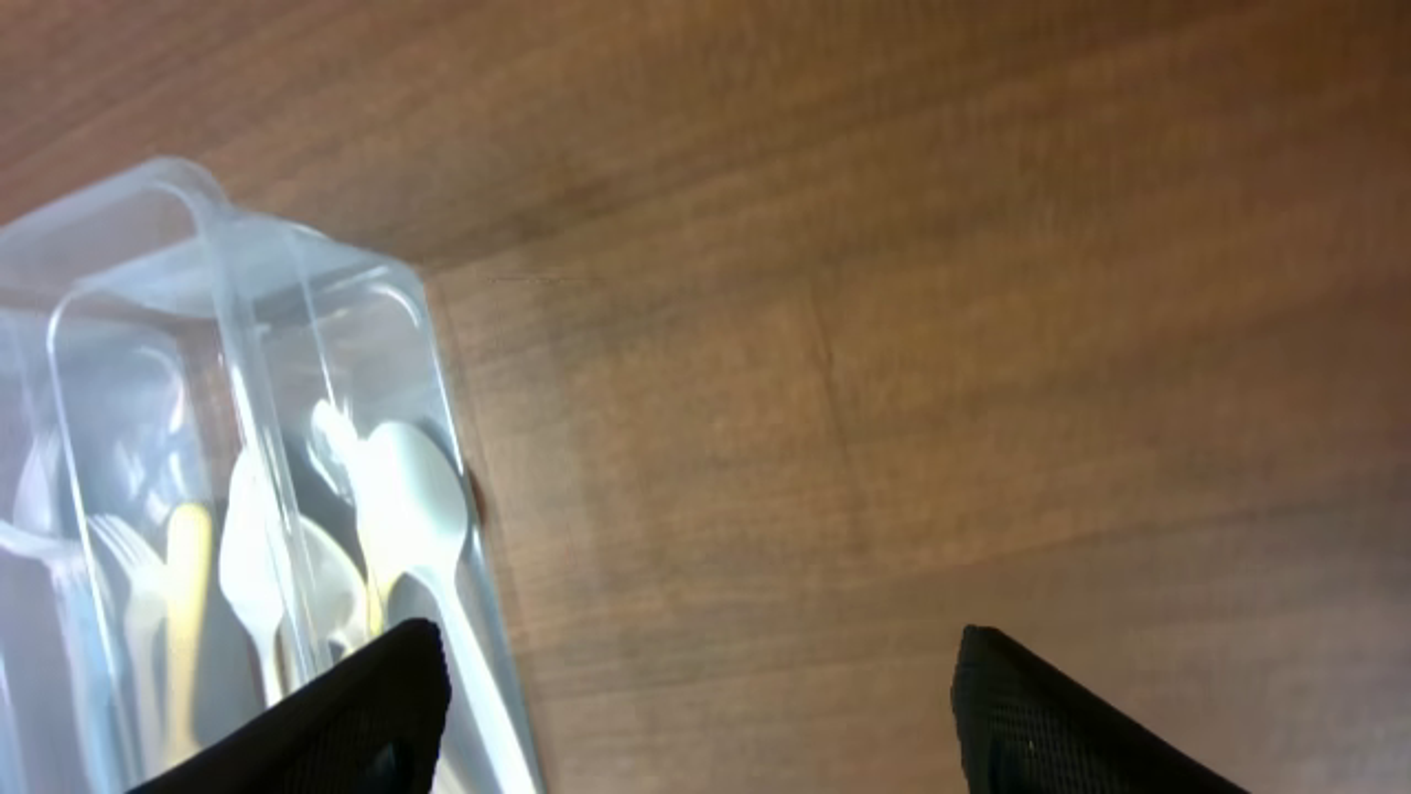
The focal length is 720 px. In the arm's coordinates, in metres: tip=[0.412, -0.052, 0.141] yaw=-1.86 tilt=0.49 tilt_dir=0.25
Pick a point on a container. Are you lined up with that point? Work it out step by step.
Container: pixel (120, 662)
Going straight down, the gripper lands at: (819, 494)
Gap right in the picture ≈ -0.335 m
Gap up in the picture ≈ -0.099 m
Picture right, in the arm's axes = (cos(yaw), sin(yaw)) = (cos(-1.86), sin(-1.86)) = (-0.285, -0.958)
Picture up, in the arm's axes = (-sin(yaw), cos(yaw)) = (0.958, -0.285)
Move = gap right · picture right + gap up · picture up = -0.335 · (-0.285, -0.958) + (-0.099) · (0.958, -0.285) = (0.001, 0.349) m
Target = tip + move = (0.412, -0.052) + (0.001, 0.349) = (0.413, 0.297) m
Distance to move = √(0.001² + 0.349²) = 0.349 m
Lined up (within 0.02 m)? 0.349 ≥ 0.02, so no
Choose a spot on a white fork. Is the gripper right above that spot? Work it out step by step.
White fork: pixel (144, 570)
Going straight down, the gripper lands at: (819, 494)
Gap right in the picture ≈ -0.317 m
Gap up in the picture ≈ -0.053 m
Picture right, in the arm's axes = (cos(yaw), sin(yaw)) = (cos(-1.86), sin(-1.86)) = (-0.285, -0.958)
Picture up, in the arm's axes = (-sin(yaw), cos(yaw)) = (0.958, -0.285)
Move = gap right · picture right + gap up · picture up = -0.317 · (-0.285, -0.958) + (-0.053) · (0.958, -0.285) = (0.040, 0.319) m
Target = tip + move = (0.412, -0.052) + (0.040, 0.319) = (0.452, 0.267) m
Distance to move = √(0.040² + 0.319²) = 0.321 m
Lined up (within 0.02 m)? 0.321 ≥ 0.02, so no
